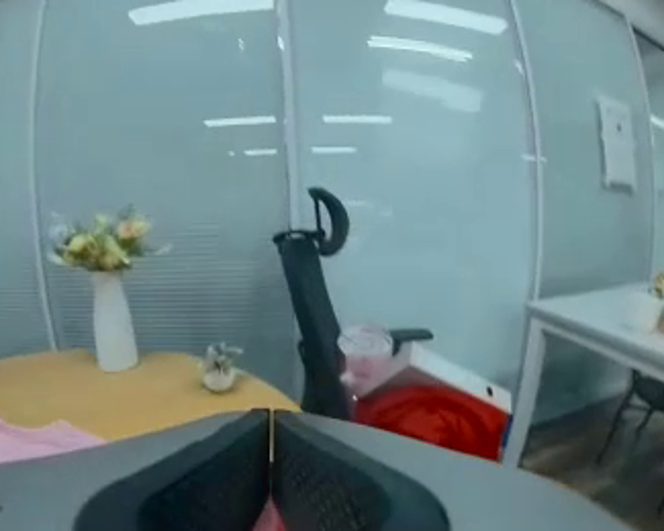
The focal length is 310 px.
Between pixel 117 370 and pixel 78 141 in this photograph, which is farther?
pixel 78 141

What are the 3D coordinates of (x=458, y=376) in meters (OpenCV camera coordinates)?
(0.306, 0.262, 0.705)

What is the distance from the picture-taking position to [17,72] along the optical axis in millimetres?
786

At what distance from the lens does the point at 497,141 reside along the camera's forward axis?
1238mm

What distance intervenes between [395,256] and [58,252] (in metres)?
1.090

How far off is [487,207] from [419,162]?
0.359m

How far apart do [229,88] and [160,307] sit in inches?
35.09

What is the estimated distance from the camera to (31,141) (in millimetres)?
862

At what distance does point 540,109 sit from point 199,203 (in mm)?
1577

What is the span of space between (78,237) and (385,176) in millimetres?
1021

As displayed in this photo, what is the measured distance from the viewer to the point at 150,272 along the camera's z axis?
1.052m

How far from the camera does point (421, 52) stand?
3.690ft

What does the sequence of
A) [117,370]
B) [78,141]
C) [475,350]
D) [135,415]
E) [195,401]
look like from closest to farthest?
[135,415], [195,401], [117,370], [78,141], [475,350]

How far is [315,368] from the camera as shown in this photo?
2.340 ft

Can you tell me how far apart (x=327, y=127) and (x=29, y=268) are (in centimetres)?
139.0

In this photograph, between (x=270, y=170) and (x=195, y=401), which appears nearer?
(x=195, y=401)

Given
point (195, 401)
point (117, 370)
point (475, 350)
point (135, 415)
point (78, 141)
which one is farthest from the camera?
point (475, 350)

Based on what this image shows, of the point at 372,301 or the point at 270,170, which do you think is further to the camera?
the point at 372,301

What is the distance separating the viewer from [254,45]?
99.7 cm

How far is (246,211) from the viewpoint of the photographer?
42.86 inches

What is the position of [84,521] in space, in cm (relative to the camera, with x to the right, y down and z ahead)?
(-4.3, 4.8, 3.5)

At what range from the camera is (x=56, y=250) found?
493 mm

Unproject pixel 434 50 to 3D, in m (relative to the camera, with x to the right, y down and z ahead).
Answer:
(0.456, -0.891, 1.134)
